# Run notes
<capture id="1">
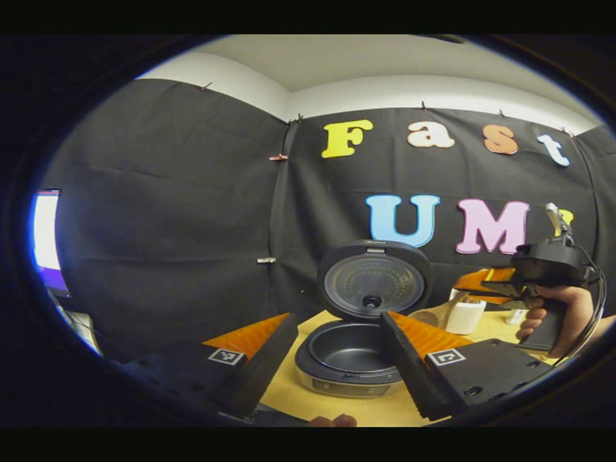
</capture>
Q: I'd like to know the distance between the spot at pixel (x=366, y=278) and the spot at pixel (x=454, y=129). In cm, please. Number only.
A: 89.6
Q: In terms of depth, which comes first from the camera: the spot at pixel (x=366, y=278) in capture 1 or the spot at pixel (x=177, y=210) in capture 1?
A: spot at pixel (x=366, y=278) in capture 1
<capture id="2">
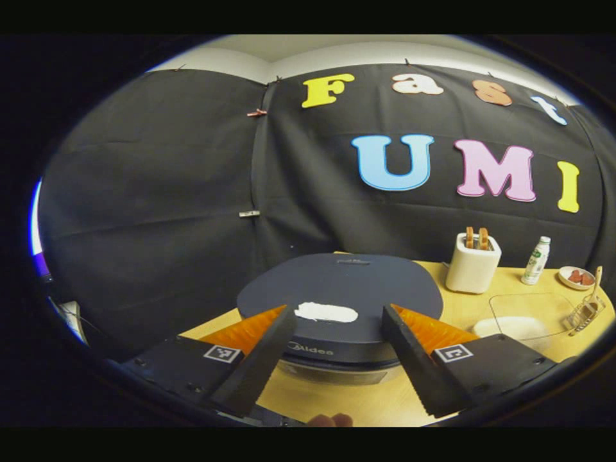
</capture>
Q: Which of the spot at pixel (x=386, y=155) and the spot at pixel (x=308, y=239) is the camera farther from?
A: spot at pixel (x=308, y=239)
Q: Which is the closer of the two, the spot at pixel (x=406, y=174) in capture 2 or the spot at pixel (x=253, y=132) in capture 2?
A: spot at pixel (x=406, y=174) in capture 2
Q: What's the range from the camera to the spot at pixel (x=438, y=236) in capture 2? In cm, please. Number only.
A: 70.1
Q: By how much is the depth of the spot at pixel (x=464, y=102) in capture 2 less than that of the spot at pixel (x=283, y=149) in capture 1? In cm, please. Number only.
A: 62.4
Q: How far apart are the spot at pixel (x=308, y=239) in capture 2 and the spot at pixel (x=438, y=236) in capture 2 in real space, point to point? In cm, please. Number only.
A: 59.3
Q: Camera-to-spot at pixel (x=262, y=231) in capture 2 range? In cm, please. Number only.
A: 106.6
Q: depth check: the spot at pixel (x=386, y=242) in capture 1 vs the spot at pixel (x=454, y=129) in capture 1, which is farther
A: spot at pixel (x=454, y=129) in capture 1
